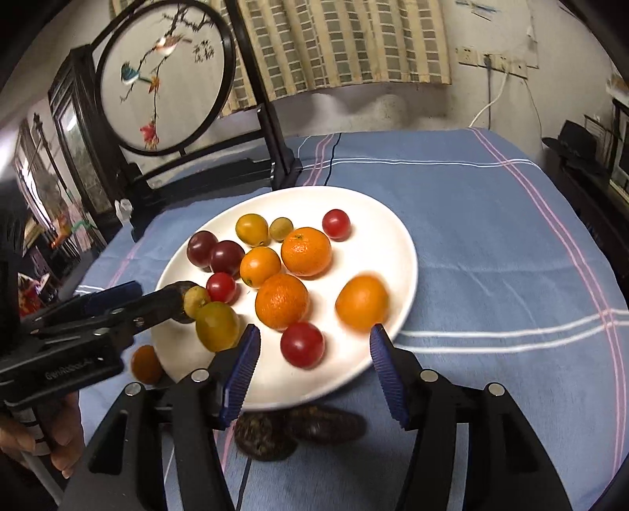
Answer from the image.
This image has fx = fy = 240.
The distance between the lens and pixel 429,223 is 25 centimeters.
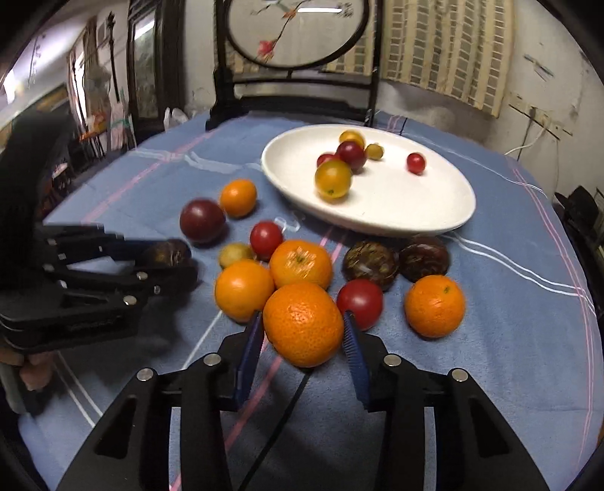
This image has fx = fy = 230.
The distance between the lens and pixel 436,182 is 27 centimeters.
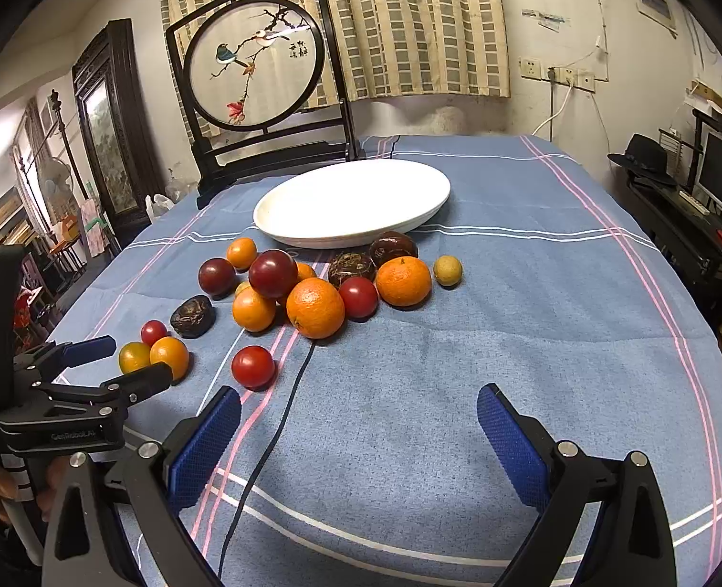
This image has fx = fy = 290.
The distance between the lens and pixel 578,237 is 27 centimeters.
